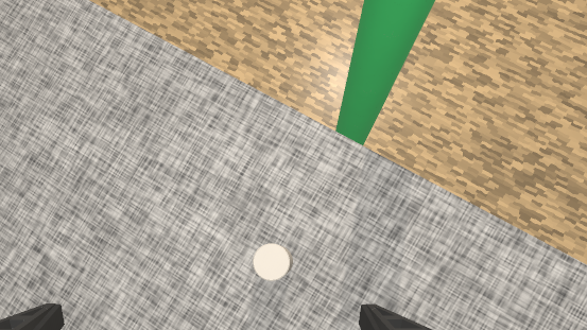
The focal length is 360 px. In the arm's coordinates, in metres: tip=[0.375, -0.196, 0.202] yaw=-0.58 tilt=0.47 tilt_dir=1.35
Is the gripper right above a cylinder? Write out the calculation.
Cylinder: at (272, 262)
Spot straight below the gripper: (269, 279)
Gap right in the picture ≈ 0.002 m
Gap up in the picture ≈ 0.015 m
Picture right, in the arm's axes = (cos(yaw), sin(yaw)) = (cos(-0.58), sin(-0.58)) = (0.836, -0.548)
Picture up, in the arm's axes = (-sin(yaw), cos(yaw)) = (0.548, 0.836)
Move = gap right × picture right + gap up × picture up = 0.002 × (0.836, -0.548) + 0.015 × (0.548, 0.836) = (0.010, 0.011) m
Target = tip + move = (0.375, -0.196) + (0.010, 0.011) = (0.385, -0.185) m
Length of the move = √(0.010² + 0.011²) = 0.015 m
Lined up (within 0.02 m)? 0.015 < 0.02, so yes
